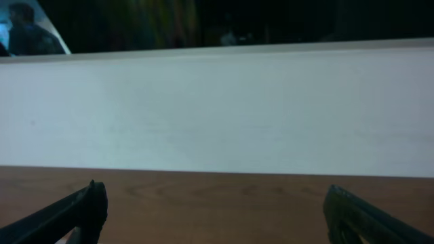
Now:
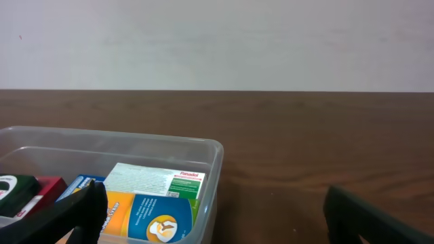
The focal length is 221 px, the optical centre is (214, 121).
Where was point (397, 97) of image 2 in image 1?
[361, 182]
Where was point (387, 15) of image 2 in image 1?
[343, 118]
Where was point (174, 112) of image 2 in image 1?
[170, 199]
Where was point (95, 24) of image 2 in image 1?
[103, 116]
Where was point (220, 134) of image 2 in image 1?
[211, 225]
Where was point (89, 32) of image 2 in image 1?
[97, 122]
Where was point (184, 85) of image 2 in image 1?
[179, 167]
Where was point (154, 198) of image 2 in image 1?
out of view
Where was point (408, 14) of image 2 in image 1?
[359, 118]
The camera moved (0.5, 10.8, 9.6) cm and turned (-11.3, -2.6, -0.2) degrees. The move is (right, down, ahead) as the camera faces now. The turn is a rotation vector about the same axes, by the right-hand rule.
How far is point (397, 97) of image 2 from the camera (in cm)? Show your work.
In image 1: (361, 182)
Lens distortion: small
Corrected for the turn = (361, 182) rotated by (11.3, 2.6, 0.2) degrees = (370, 139)
Disparity in y = 139 - 97 = 42 px
Pixels from centre = 139 - 121 = 18 px
Depth = (focal length * move down - pixels from centre * move ahead) / disparity = (221 * 10.8 - 18 * 9.6) / 42 = (2386.8 - 172.8) / 42 = 2214 / 42 = 52.7 cm
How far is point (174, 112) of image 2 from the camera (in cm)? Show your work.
In image 1: (170, 199)
Lens distortion: small
Corrected for the turn = (170, 199) rotated by (11.3, 2.6, 0.2) degrees = (182, 152)
Disparity in y = 152 - 112 = 40 px
Pixels from centre = 152 - 121 = 31 px
Depth = (focal length * move down - pixels from centre * move ahead) / disparity = (221 * 10.8 - 31 * 9.6) / 40 = (2386.8 - 297.6) / 40 = 2089.2 / 40 = 52.2 cm
